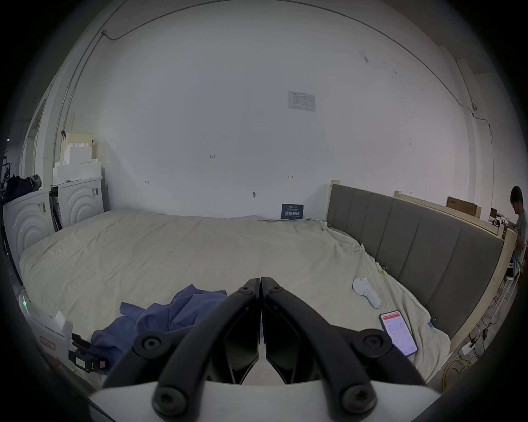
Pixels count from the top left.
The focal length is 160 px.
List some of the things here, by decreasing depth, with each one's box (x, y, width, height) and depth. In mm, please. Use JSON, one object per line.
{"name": "dark blue box", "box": [281, 204, 23, 16], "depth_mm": 1247}
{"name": "white wall socket", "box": [288, 91, 27, 21], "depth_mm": 1027}

